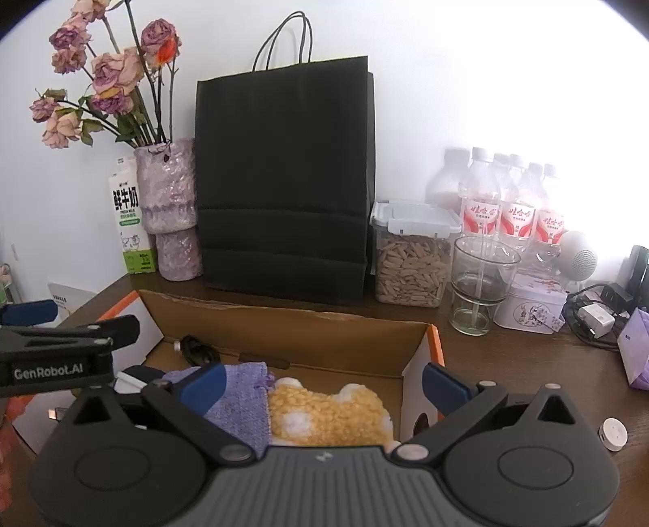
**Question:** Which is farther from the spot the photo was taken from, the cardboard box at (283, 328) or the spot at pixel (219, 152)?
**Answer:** spot at pixel (219, 152)

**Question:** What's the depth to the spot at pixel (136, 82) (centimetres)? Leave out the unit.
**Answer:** 27.7

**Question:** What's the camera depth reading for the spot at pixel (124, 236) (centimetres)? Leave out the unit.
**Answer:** 48.6

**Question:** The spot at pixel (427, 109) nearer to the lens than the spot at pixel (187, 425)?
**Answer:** No.

